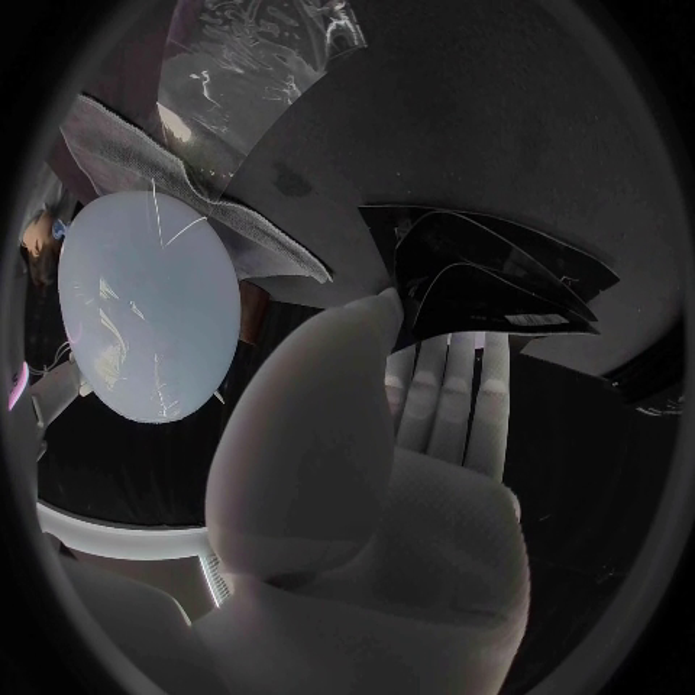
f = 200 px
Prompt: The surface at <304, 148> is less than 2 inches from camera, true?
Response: no

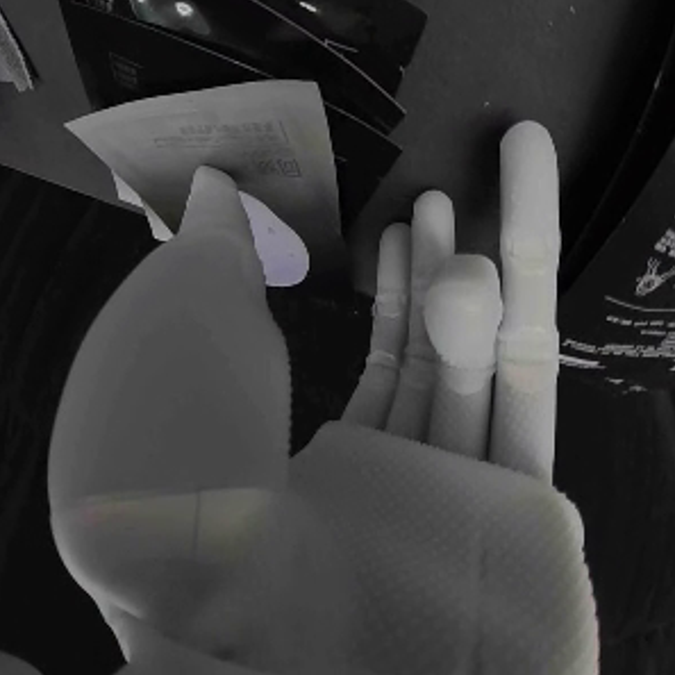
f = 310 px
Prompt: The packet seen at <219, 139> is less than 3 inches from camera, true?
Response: no

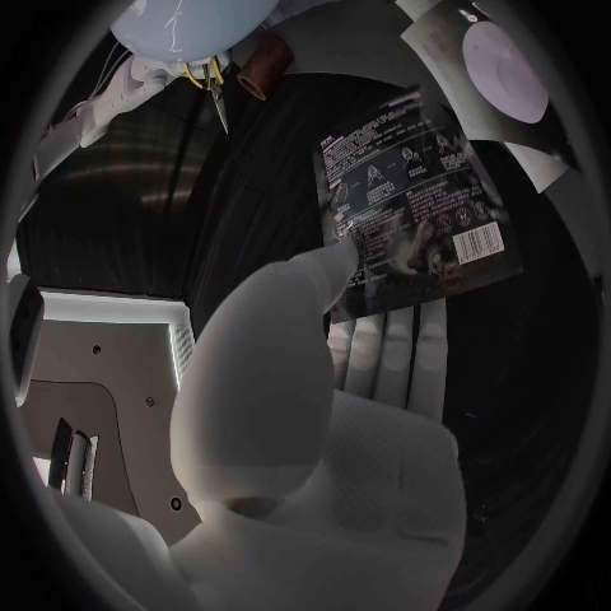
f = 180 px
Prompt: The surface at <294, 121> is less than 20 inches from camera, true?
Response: no

